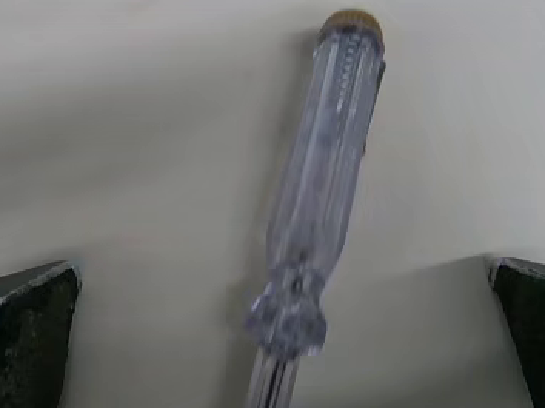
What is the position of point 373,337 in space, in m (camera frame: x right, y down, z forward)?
(0.017, 0.023, 0.105)

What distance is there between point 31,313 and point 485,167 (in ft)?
0.278

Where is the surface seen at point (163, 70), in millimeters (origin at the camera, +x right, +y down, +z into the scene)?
(-21, -26, 118)

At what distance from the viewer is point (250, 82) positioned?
11.9cm

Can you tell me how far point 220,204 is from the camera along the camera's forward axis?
110 mm

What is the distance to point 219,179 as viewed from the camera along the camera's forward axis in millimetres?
112

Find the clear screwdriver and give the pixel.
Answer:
(327, 170)

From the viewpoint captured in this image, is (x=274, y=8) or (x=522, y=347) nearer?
(x=522, y=347)

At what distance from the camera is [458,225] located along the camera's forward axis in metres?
0.113

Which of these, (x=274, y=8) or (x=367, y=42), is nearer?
(x=367, y=42)

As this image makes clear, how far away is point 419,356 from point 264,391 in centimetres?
2.9

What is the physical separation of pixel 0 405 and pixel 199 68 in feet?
0.244

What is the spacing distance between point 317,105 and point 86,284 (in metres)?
0.050

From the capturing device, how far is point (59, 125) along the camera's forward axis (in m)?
0.112

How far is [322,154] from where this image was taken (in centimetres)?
9.9

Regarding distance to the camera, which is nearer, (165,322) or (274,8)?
(165,322)

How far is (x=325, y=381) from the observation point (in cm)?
9.9

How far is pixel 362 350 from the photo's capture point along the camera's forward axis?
4.08 inches
